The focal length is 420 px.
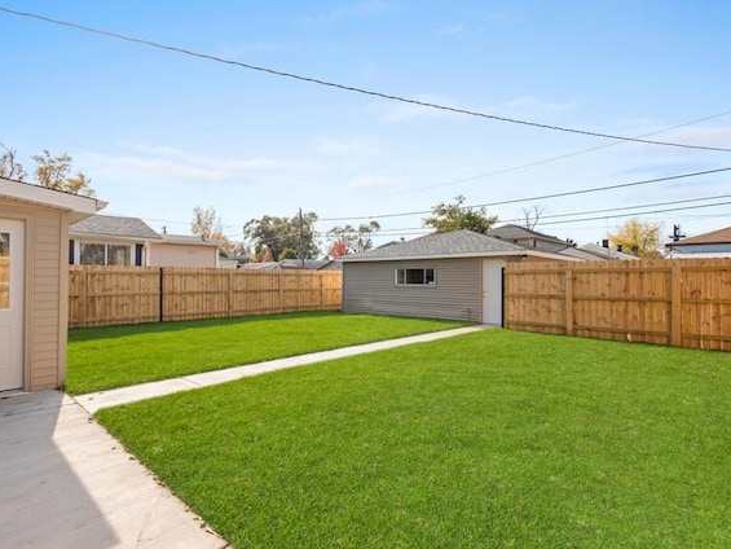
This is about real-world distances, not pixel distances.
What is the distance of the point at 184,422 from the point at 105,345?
18.9ft

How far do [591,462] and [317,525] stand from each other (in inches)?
90.4

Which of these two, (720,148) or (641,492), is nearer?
(641,492)

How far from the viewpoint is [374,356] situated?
25.3ft

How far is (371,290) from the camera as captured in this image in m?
17.0

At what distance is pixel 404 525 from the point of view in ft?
8.28

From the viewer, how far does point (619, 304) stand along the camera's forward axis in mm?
10099

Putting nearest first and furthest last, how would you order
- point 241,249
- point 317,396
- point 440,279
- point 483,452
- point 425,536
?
point 425,536, point 483,452, point 317,396, point 440,279, point 241,249

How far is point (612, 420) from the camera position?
4.45m

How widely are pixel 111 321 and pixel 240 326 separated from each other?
3813mm

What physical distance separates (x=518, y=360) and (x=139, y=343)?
25.1ft

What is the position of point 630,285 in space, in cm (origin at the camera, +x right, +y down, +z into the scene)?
(611, 26, 993)

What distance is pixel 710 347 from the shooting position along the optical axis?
8920 mm

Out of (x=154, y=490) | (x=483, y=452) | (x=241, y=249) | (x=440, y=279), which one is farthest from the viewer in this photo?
(x=241, y=249)

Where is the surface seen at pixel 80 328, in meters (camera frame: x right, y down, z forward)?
(-7.85, 1.48, 11.21)

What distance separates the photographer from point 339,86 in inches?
329

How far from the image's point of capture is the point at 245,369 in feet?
21.8

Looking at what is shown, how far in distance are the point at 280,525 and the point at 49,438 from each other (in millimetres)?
2846

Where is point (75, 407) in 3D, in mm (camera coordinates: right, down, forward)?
(-3400, 1556, 4765)

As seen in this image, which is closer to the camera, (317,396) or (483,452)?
(483,452)

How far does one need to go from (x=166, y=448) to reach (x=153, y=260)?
62.9 feet

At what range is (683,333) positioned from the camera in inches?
362
